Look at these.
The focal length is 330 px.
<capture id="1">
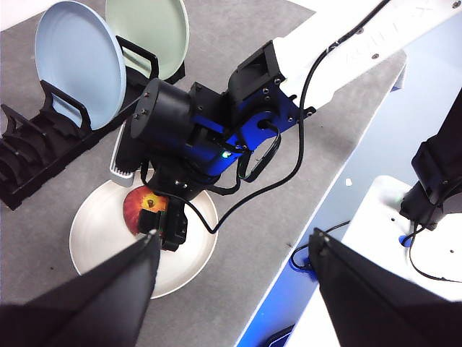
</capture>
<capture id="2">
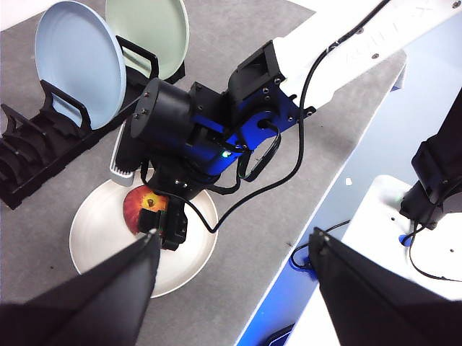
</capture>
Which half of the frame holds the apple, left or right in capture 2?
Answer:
left
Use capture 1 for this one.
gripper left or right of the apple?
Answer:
right
